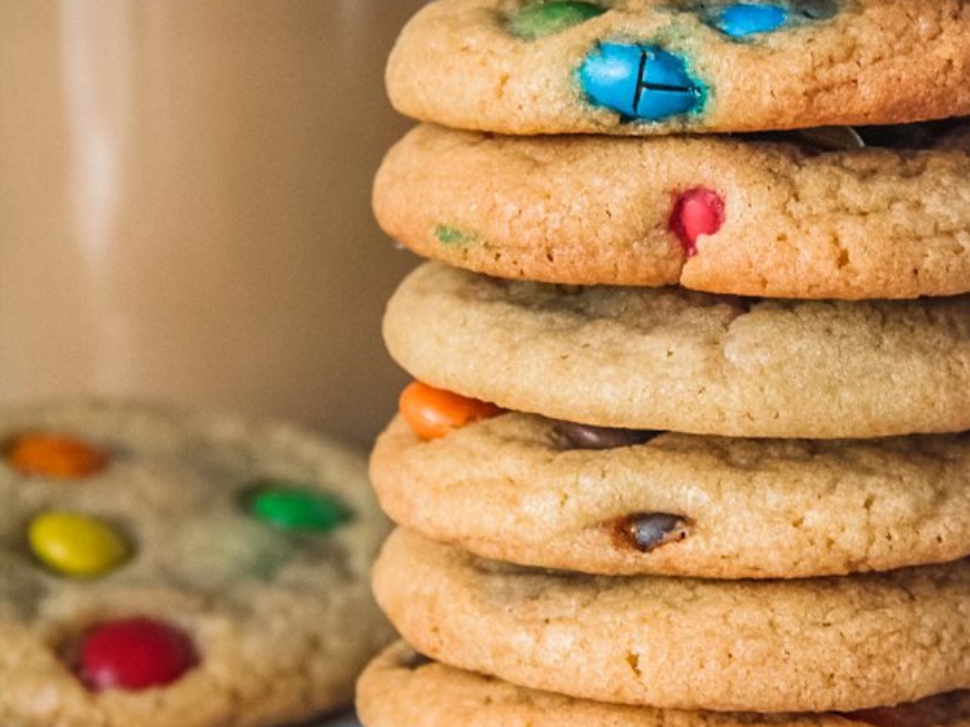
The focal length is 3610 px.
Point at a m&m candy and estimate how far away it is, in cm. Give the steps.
Location: (133, 655)
Opposite edges: (73, 662), (196, 650)
Apparent size = √((196 − 73)² + (662 − 650)²) = 124 px
Actual size ≈ 1.4 cm
Depth = focal length × actual size ÷ apparent size = 3610 × 1.4 ÷ 124 = 40.8 cm
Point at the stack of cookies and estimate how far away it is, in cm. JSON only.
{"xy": [749, 368], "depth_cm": 34.1}
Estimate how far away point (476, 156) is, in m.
0.355
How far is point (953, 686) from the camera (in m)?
0.351
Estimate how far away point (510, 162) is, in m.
0.351
